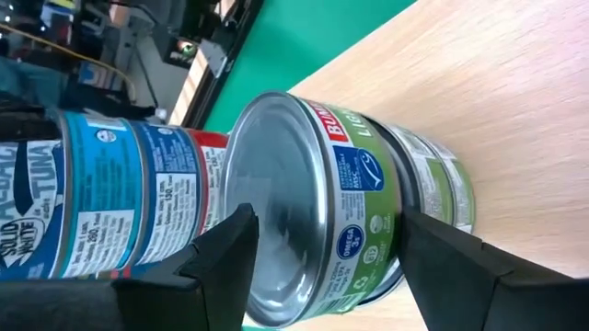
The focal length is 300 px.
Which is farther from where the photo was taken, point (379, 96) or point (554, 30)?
point (379, 96)

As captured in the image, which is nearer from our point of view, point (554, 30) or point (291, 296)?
point (291, 296)

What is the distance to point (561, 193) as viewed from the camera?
12.3 cm

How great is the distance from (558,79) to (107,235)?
0.211 m

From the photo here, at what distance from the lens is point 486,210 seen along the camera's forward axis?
5.62 inches

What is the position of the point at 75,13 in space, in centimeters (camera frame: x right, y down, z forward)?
(-271.8, -189.7, 359.7)

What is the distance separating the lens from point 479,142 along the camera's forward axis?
0.148 m

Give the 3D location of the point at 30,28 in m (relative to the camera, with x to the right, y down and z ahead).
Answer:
(-3.096, -1.632, 3.428)

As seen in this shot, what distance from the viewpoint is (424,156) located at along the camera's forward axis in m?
0.129

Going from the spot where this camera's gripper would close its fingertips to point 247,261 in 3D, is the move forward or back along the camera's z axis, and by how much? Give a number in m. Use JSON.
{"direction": "back", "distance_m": 0.022}

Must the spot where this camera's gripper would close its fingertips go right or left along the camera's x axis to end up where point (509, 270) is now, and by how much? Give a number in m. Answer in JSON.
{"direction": "right", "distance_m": 0.033}

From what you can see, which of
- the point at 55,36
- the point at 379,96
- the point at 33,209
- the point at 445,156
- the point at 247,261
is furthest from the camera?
the point at 55,36

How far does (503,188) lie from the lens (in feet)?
0.454

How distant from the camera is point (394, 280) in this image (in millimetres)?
114

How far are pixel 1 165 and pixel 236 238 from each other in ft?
0.319

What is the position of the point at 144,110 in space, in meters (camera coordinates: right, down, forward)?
(-1.701, -0.640, 3.284)

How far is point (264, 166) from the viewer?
4.44 inches

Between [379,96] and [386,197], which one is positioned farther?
[379,96]

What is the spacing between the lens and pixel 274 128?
0.358 feet

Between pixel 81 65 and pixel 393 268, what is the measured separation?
198.73 inches

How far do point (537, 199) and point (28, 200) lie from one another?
206 mm

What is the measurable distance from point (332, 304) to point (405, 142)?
0.072m

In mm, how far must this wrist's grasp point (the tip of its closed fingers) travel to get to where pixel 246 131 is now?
48

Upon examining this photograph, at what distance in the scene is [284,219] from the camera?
101 millimetres

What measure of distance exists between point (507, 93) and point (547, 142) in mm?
29

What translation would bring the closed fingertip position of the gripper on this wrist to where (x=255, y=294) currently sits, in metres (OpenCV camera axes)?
(-0.026, 0.028, 0.000)

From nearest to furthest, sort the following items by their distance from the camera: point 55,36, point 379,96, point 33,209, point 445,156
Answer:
1. point 33,209
2. point 445,156
3. point 379,96
4. point 55,36
